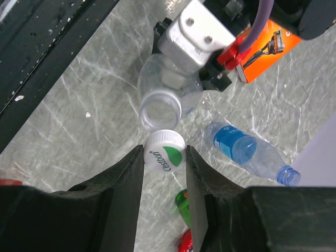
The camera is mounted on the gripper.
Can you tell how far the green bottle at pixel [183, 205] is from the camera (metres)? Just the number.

0.502

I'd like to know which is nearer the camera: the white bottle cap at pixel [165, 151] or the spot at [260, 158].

white bottle cap at pixel [165, 151]

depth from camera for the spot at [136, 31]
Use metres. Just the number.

0.359

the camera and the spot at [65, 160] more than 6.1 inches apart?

Yep.

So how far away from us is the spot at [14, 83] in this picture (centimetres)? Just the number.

31.3

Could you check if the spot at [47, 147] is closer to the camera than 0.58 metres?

Yep.

